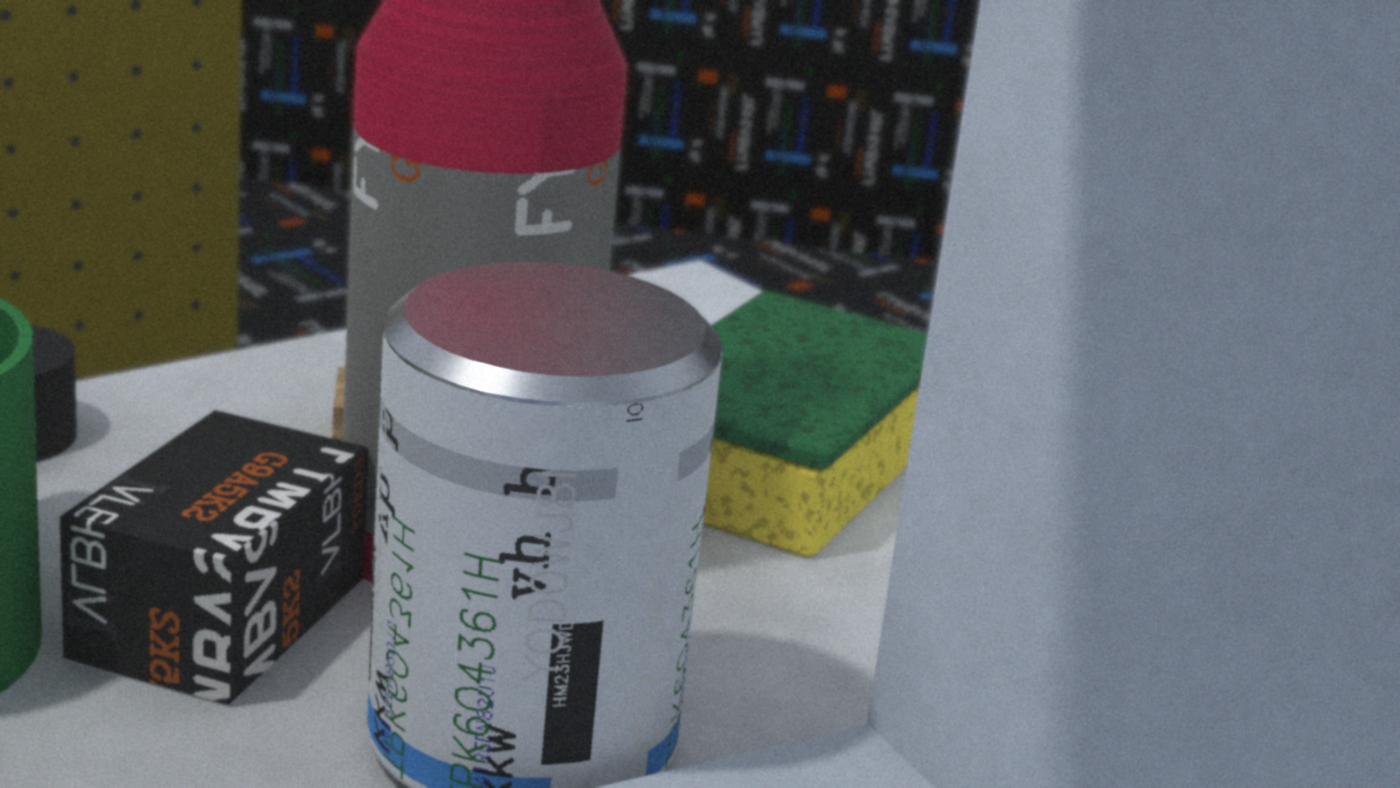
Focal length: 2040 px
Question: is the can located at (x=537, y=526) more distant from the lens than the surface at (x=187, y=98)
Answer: Nope

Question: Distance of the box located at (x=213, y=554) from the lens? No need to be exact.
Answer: Maybe 48cm.

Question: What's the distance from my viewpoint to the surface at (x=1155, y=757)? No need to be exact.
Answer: The camera is 39cm from the surface at (x=1155, y=757).

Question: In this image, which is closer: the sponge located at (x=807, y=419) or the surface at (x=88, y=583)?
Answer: I'd say the surface at (x=88, y=583).

